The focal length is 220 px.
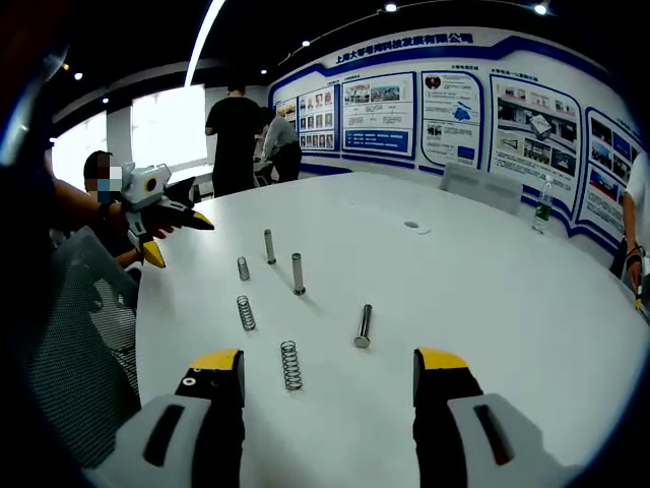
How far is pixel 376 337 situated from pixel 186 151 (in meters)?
4.83

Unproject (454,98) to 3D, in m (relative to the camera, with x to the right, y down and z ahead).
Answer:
(1.227, -1.500, 1.426)

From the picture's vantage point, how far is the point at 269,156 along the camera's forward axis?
2294mm

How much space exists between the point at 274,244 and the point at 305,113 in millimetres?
3714

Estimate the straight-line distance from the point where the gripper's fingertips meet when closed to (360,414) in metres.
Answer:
0.08

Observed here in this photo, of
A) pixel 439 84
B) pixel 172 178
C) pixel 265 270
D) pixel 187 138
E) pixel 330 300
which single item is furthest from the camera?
pixel 187 138

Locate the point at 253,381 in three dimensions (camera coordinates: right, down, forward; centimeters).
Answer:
(-7.2, 12.4, 16.7)

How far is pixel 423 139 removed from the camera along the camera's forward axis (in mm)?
1922

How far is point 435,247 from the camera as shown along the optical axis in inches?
15.89

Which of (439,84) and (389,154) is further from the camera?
(389,154)

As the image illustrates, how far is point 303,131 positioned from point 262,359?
3.99 metres

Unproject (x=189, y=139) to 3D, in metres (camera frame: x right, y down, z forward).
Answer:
(-2.867, -2.285, 3.264)

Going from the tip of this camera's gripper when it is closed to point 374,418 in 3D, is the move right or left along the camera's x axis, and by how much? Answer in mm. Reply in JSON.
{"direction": "right", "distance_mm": 34}

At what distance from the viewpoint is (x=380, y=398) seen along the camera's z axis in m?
0.15

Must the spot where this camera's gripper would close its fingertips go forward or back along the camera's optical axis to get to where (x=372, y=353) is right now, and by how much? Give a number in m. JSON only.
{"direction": "forward", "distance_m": 0.075}

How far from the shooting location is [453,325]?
22.4cm

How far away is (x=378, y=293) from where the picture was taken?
0.29 m

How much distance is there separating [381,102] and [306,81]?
1726 mm

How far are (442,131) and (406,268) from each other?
212.2cm

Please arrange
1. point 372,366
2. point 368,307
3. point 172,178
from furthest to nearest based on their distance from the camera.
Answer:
1. point 172,178
2. point 368,307
3. point 372,366

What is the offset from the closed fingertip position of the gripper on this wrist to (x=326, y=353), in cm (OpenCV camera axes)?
(-0.7, 4.3, 7.6)

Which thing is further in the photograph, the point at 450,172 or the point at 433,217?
the point at 450,172

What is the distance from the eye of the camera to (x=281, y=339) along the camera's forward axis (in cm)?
21.6

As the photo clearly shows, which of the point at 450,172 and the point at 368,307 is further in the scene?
the point at 450,172

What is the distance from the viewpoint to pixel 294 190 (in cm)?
80.9

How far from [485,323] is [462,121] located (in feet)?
7.05

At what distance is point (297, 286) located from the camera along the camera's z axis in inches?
10.99
